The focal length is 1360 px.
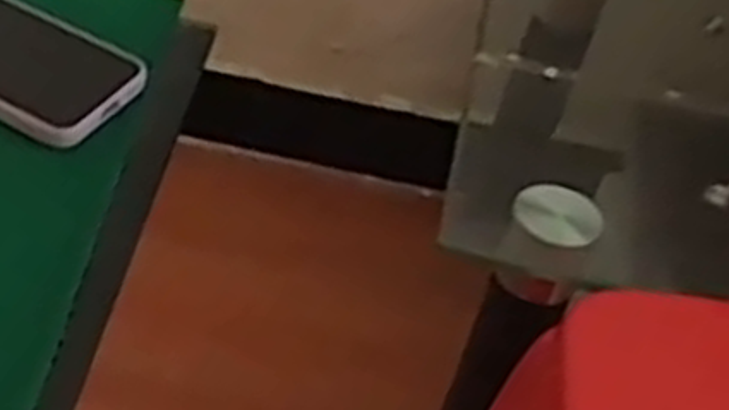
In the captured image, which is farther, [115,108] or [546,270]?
[546,270]

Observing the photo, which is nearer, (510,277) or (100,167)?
(100,167)

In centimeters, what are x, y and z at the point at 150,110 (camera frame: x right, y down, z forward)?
(-10.5, -4.7, 66.5)

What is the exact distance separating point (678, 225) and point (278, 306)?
51.7cm

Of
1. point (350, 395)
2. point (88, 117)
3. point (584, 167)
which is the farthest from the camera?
point (584, 167)

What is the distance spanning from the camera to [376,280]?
5.682 feet

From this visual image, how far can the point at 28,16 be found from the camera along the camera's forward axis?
2.280 feet

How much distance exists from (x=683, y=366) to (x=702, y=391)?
3.1 centimetres

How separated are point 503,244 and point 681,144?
0.986 feet

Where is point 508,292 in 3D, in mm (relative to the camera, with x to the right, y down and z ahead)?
(122, 75, 1183)

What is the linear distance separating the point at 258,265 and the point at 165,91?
105.7 cm

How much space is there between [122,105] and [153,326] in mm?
980

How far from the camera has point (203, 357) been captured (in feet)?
5.332

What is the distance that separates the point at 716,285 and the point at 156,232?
659 millimetres

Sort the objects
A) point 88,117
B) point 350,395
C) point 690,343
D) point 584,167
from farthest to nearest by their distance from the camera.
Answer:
point 584,167 > point 350,395 > point 690,343 > point 88,117

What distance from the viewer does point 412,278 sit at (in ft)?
5.634

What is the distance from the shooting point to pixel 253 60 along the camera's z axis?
173.8 centimetres

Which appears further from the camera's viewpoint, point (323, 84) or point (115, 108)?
point (323, 84)

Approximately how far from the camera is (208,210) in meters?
1.726

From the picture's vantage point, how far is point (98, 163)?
2.133 ft

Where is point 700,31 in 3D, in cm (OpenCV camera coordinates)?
(33.4, -17.3, 141.9)

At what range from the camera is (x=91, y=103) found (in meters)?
0.676

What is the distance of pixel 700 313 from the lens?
3.526 feet
